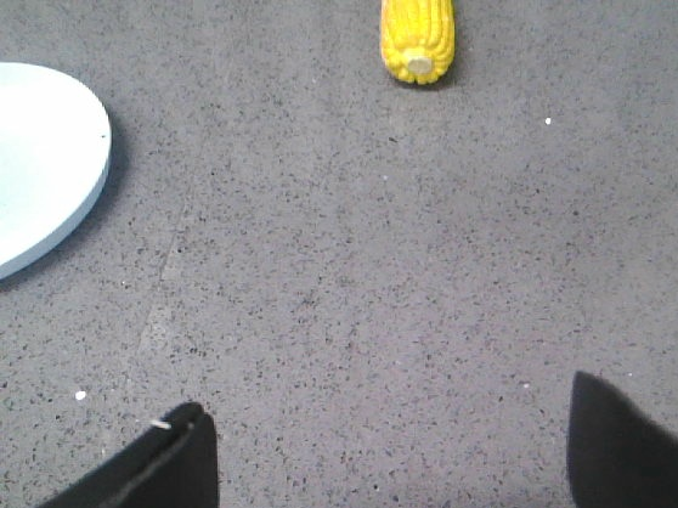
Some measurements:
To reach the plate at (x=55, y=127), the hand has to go left.
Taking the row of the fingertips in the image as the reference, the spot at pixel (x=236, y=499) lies below it.
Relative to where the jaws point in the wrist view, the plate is 1.0 inches up.
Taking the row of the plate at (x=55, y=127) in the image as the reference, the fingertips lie below it.
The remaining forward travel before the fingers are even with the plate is 12.1 inches.
